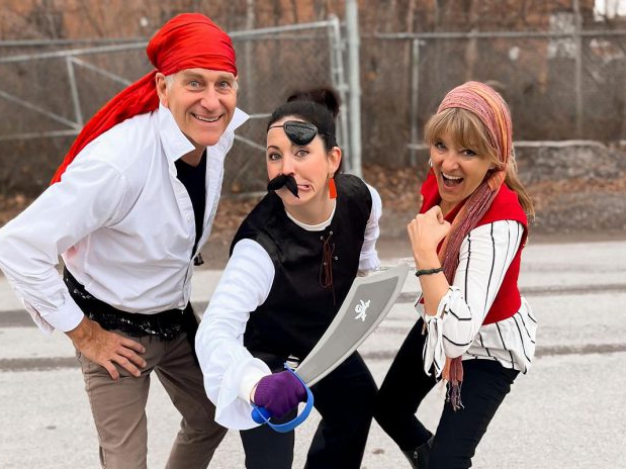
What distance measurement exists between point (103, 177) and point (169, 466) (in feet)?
4.67

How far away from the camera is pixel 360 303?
103 inches

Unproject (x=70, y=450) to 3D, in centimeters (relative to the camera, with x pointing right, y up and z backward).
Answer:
(-123, -110, -432)

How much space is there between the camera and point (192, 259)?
3.15 m

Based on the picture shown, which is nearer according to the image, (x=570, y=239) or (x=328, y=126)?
(x=328, y=126)

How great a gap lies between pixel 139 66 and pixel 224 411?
8.83m

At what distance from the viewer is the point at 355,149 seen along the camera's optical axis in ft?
32.6

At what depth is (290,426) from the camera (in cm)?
241

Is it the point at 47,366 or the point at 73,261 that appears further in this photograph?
the point at 47,366

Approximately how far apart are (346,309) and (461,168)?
0.64 m

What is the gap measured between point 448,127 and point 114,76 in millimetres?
8448

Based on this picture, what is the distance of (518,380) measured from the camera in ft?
16.3

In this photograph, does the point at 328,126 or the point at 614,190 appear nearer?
the point at 328,126

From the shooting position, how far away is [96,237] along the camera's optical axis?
2.91 metres

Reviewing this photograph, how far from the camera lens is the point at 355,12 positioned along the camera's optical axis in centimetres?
958

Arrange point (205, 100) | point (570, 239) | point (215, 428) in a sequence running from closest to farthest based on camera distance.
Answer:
point (205, 100) < point (215, 428) < point (570, 239)

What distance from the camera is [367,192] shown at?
10.7 ft

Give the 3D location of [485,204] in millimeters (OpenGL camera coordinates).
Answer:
(572, 99, -2817)

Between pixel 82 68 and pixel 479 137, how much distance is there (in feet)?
29.5

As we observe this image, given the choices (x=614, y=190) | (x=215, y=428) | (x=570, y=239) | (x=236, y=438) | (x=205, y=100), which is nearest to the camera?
(x=205, y=100)

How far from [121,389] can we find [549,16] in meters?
10.5

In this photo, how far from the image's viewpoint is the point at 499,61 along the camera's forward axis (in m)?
11.8

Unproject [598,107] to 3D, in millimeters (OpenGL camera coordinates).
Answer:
(4040, 1798, -12057)
